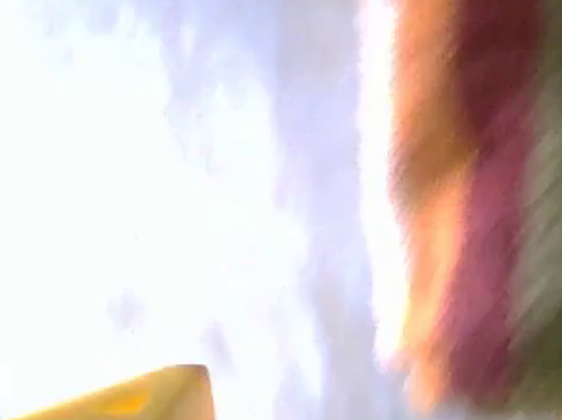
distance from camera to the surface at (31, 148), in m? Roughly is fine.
0.20 m.
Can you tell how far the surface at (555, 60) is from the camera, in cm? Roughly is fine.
8 cm.
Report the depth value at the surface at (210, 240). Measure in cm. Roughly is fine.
About 16 cm from the camera.
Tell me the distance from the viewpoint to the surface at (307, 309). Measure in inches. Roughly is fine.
6 in.
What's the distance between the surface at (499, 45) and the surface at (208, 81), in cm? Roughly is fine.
It comes to 8 cm.
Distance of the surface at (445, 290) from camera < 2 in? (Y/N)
N
